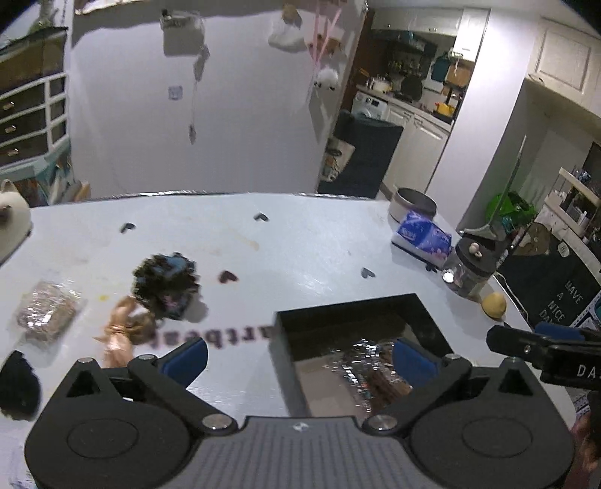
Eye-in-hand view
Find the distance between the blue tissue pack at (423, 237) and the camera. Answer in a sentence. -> That's 52.7 cm.
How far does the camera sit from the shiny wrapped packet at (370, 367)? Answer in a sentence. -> I'd say 33.4 cm.
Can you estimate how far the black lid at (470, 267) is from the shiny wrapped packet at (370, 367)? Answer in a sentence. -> My estimate is 28.8 cm.
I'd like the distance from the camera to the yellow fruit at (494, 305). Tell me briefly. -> Close to 45.1 cm.
